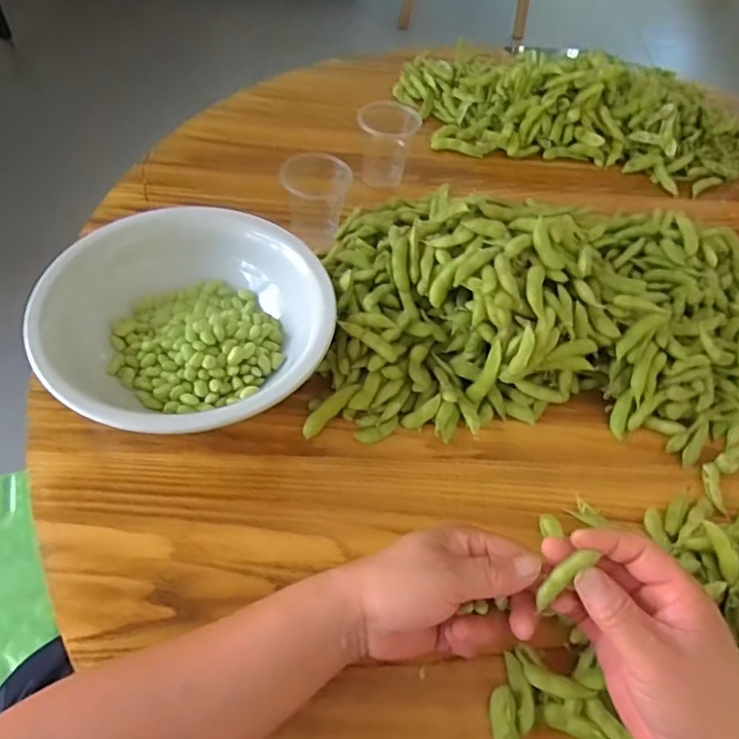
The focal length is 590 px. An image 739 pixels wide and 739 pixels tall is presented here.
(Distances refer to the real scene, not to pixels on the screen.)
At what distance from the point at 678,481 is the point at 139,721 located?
410mm

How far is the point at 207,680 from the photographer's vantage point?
311 millimetres

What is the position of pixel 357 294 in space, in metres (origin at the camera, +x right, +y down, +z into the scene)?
(-0.010, -0.064, 0.503)

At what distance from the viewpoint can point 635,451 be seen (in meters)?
0.486

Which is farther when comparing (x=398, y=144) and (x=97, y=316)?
(x=398, y=144)

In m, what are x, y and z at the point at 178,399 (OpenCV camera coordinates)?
(-0.145, 0.023, 0.450)

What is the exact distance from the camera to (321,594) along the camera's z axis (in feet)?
1.110

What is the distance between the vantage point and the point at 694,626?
11.92 inches

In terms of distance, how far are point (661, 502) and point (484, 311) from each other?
20.0cm

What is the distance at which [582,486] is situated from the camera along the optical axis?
46.1 centimetres

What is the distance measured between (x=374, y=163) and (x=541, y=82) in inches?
9.23

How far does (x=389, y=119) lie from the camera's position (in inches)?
24.68

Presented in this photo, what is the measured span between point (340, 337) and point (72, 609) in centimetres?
26.9

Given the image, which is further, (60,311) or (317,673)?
(60,311)

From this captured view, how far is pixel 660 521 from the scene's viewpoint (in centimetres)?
44.3

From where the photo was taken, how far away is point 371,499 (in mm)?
443

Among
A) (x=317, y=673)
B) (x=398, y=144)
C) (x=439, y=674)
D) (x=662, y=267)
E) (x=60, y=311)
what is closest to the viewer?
(x=317, y=673)

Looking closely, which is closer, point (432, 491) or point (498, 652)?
point (498, 652)

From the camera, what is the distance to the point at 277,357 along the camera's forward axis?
19.09 inches

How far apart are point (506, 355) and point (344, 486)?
16.2 centimetres

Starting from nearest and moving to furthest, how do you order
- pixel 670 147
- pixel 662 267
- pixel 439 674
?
pixel 439 674 < pixel 662 267 < pixel 670 147

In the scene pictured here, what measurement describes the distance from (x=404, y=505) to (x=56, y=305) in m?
0.302

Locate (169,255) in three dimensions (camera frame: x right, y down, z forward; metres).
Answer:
(-0.175, -0.099, 0.516)
